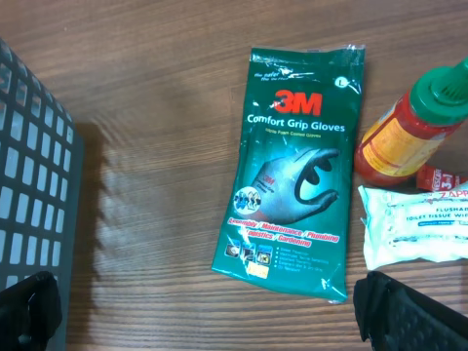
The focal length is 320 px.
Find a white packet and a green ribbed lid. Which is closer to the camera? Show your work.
White packet: pixel (438, 227), depth: about 29.6 cm
Green ribbed lid: pixel (447, 92), depth: about 21.0 cm
Comparison: 21.0 < 29.6
Closer to the camera: green ribbed lid
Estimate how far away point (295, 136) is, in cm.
36.8
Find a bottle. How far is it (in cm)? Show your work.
Position in the image: (403, 139)
Edges: (402, 96), (444, 138)
Span in pixels = sqrt((444 - 402)^2 + (138 - 96)^2) = 59 px
Actual span: about 4.5 cm
Distance from the camera = focal length * actual span / span in pixels = 320 * 4.5 / 59 = 24.4 cm
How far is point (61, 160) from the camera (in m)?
0.363
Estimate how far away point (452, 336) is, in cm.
6.1
